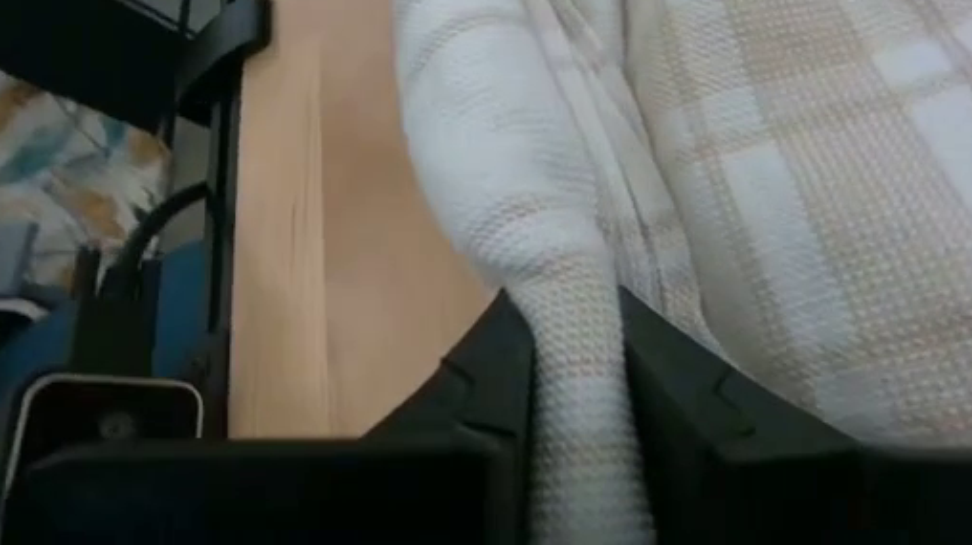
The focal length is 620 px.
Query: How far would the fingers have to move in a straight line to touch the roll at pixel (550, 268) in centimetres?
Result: 2.2 centimetres.
